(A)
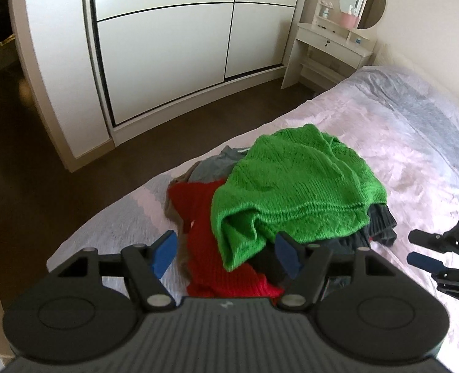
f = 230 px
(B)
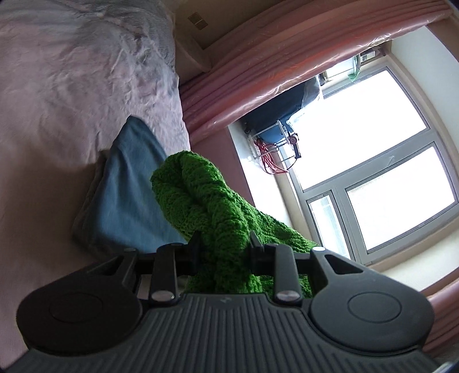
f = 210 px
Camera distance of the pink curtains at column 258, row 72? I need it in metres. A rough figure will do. Approximately 1.07 meters
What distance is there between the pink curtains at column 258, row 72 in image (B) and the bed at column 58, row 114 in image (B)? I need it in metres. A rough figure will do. Approximately 1.04 meters
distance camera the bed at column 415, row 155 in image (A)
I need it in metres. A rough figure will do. Approximately 0.72 meters
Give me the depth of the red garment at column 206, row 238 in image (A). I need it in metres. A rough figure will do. Approximately 0.35 meters
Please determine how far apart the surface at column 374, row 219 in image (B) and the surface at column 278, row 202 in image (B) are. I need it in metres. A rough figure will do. Approximately 0.76 meters
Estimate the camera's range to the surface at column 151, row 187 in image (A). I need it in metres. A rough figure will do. Approximately 0.47 meters
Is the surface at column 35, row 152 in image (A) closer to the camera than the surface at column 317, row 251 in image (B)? No
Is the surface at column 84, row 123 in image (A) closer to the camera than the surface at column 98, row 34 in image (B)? No
